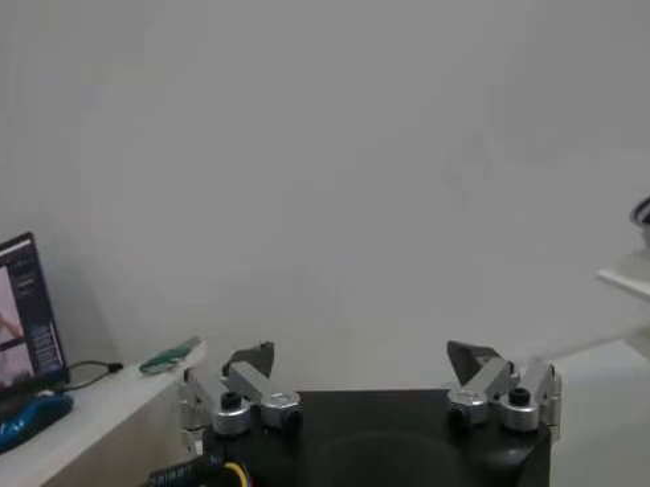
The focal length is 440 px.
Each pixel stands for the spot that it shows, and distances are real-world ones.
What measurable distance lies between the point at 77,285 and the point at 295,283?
40.4 centimetres

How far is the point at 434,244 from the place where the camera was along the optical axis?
2.115 ft

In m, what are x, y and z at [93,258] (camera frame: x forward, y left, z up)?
(0.770, 0.404, -0.027)

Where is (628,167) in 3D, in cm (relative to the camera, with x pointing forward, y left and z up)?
(58.1, -41.8, 10.4)

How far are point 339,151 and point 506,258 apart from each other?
29.3cm

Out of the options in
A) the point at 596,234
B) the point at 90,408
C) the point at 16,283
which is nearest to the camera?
the point at 90,408

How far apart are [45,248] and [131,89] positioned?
0.327 meters

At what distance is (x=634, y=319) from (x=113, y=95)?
87.3 centimetres

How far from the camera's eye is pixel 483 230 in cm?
62.8

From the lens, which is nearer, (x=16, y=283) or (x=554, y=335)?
(x=554, y=335)

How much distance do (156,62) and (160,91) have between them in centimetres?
4.6

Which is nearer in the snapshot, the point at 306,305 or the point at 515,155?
the point at 515,155

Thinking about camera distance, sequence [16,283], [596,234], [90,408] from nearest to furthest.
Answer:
[90,408] < [596,234] < [16,283]

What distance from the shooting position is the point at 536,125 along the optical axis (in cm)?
59.7

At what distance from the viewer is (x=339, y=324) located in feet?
2.266

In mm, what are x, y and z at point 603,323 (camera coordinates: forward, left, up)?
(611, -403, -116)

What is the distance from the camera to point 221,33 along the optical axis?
2.211ft

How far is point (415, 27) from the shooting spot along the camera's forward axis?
614 mm

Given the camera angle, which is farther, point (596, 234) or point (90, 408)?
point (596, 234)

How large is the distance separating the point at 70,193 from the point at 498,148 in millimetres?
705

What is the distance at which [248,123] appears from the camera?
682mm

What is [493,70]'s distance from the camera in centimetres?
60.0

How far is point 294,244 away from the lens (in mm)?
689
